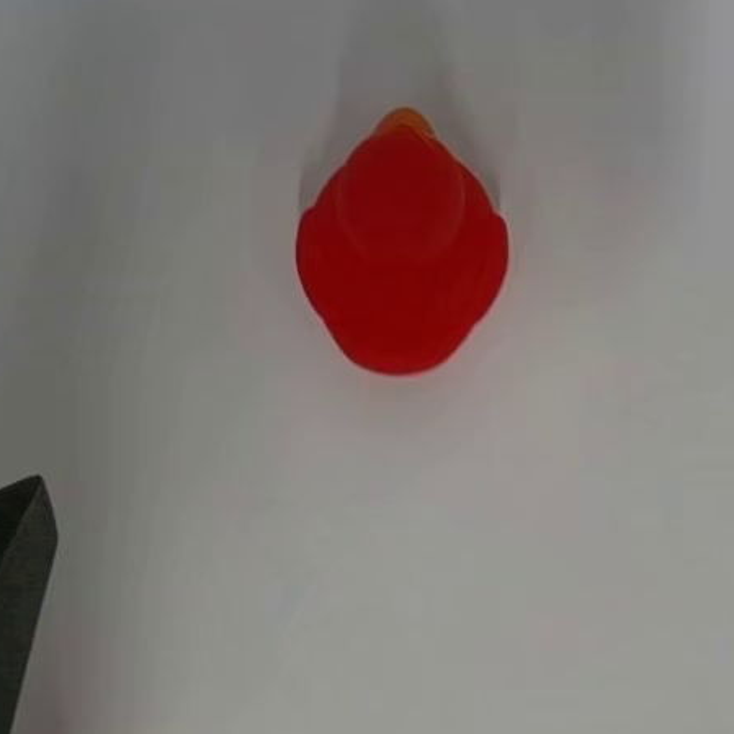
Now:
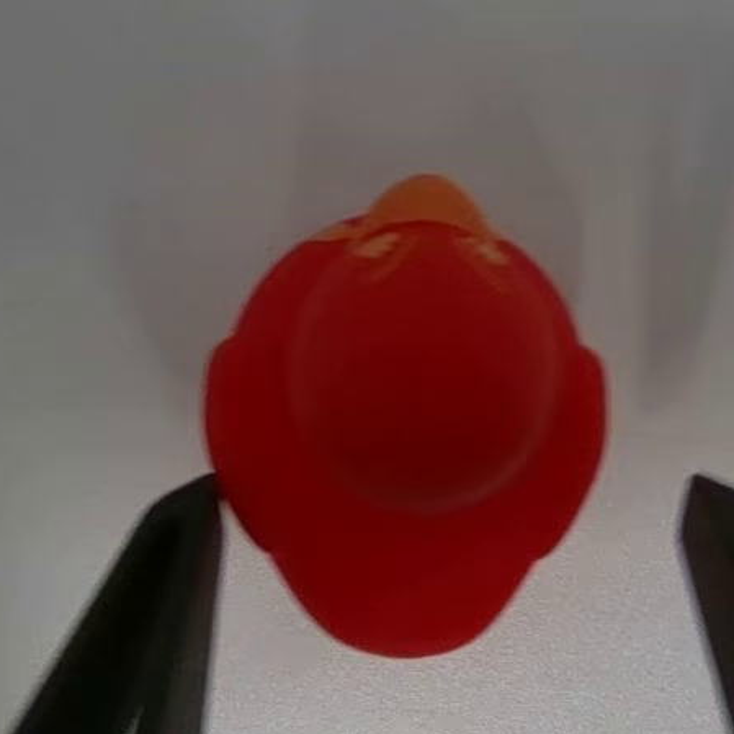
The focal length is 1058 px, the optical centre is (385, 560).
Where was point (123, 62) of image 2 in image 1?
[264, 99]
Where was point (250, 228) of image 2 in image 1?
[328, 177]
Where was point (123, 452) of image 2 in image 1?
[259, 301]
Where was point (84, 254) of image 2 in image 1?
[241, 195]
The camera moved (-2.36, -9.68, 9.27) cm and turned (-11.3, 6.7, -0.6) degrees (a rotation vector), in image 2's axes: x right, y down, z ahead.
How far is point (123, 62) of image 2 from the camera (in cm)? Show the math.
Match in image 1: (264, 99)
Lens distortion: small
Without the rotation = (264, 99) rotated by (11.3, -6.7, 0.6) degrees = (120, -193)
Shift in y = -193 − 62 = -255 px
Pixels from centre = -193 − 560 = -753 px
Depth = (focal length × move down − pixels from centre × move ahead) / shift = (1058 × (-9.68) − (-753) × 9.27) / (-255) = (-10241.44 − (-6980.31)) / (-255) = -3261.13 / (-255) = 12.8 cm
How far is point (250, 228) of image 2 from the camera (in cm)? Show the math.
Match in image 1: (328, 177)
Lens distortion: small
Without the rotation = (328, 177) rotated by (11.3, -6.7, 0.6) degrees = (196, -90)
Shift in y = -90 − 228 = -318 px
Pixels from centre = -90 − 560 = -650 px
Depth = (focal length × move down − pixels from centre × move ahead) / shift = (1058 × (-9.68) − (-650) × 9.27) / (-318) = (-10241.44 − (-6025.5)) / (-318) = -4215.94 / (-318) = 13.3 cm
